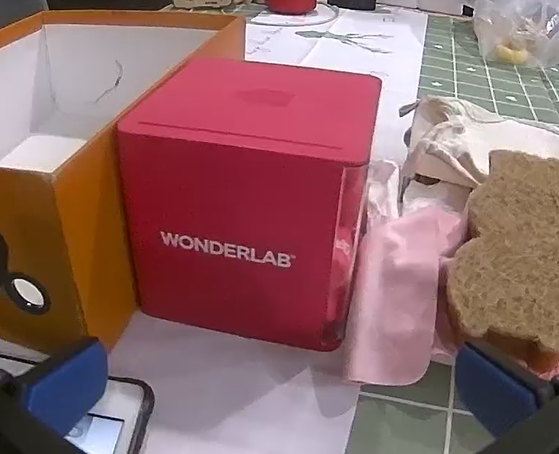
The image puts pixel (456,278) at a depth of 24.9cm.
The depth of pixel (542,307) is 22.8cm.
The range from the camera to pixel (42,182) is 20.3cm.
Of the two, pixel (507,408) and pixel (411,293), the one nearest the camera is pixel (507,408).
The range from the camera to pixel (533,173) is 27.2cm.
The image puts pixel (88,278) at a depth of 24.3cm.
